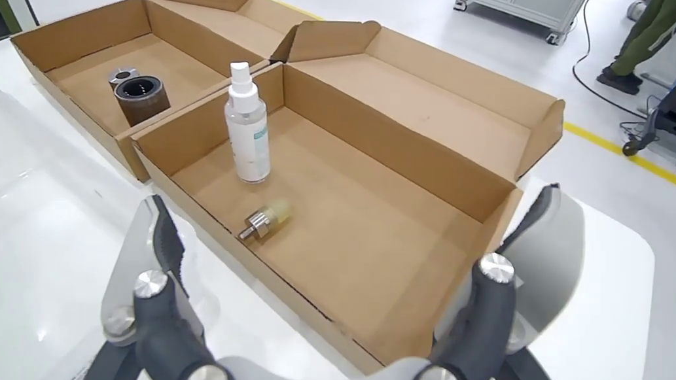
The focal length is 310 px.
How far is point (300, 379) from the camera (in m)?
0.238
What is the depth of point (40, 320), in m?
0.247
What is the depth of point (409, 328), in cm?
27.0
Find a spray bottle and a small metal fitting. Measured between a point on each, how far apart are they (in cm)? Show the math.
Spray bottle: pixel (247, 130), depth ≈ 30.2 cm
Small metal fitting: pixel (266, 220), depth ≈ 30.9 cm
Difference in the image plane ≈ 9.0 cm
Depth difference = 30.9 - 30.2 = 0.7 cm
Total distance = sqrt(difference in the image plane^2 + depth difference^2) = sqrt(9.0^2 + 0.7^2) = 9.0 cm
